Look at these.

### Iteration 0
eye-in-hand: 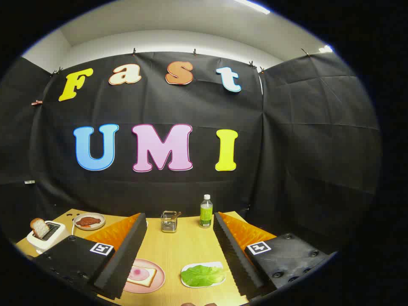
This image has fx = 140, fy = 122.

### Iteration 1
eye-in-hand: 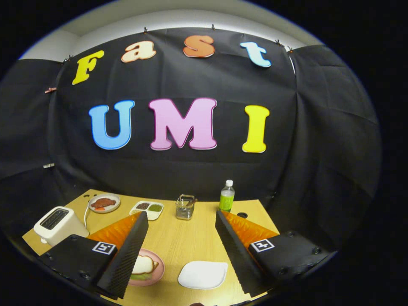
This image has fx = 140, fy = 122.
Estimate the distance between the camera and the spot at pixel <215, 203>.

I'd estimate 0.735 m.

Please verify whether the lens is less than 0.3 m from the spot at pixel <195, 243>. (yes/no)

no

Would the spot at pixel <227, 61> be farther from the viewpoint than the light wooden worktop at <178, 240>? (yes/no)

yes

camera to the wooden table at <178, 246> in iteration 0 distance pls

0.462 m from the camera.

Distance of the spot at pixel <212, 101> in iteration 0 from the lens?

It's 0.906 m away.

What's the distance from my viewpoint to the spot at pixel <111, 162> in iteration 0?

It's about 0.703 m away.

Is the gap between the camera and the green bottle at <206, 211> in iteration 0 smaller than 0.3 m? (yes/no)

no

